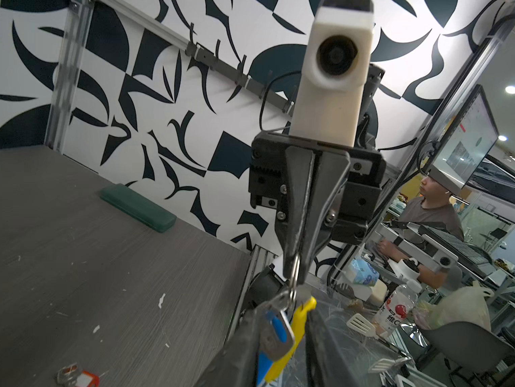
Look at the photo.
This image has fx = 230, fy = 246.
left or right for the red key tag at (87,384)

left

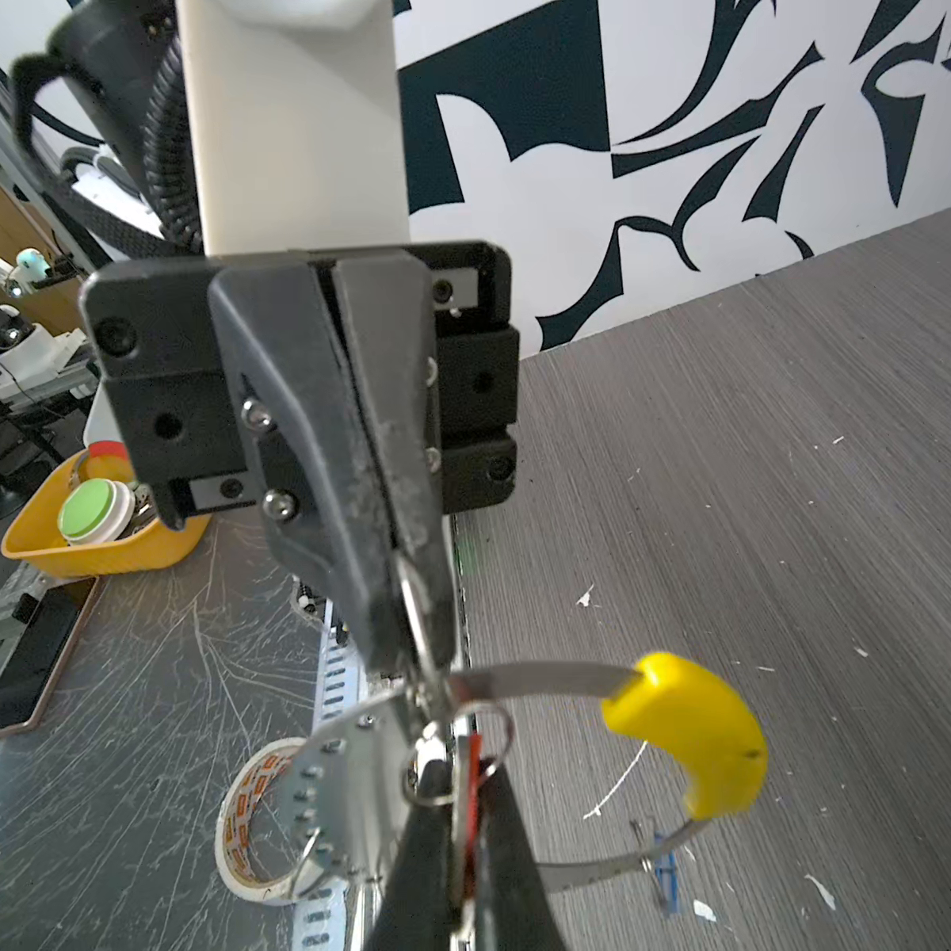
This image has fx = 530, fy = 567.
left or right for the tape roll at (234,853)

left

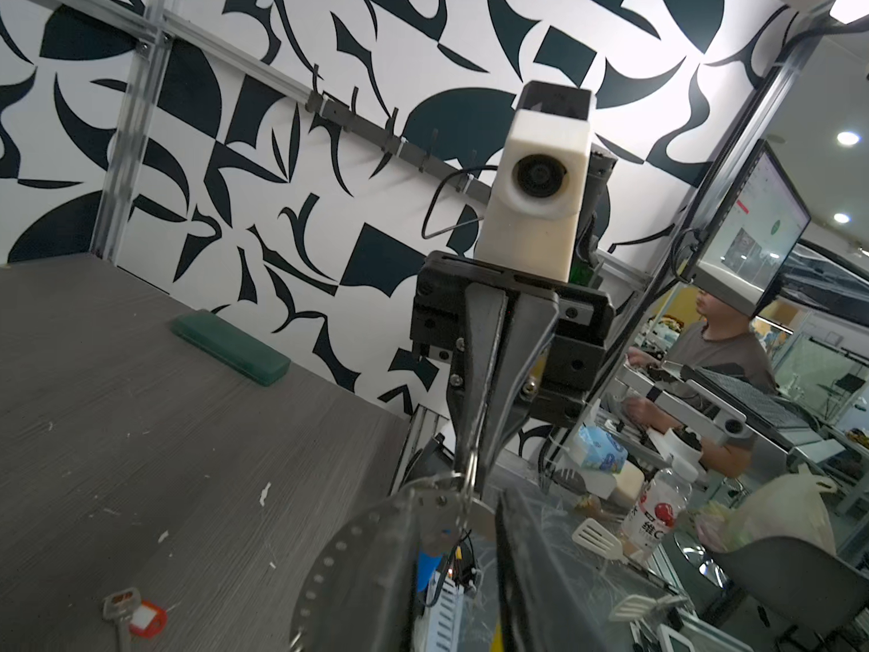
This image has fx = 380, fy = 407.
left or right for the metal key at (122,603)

left

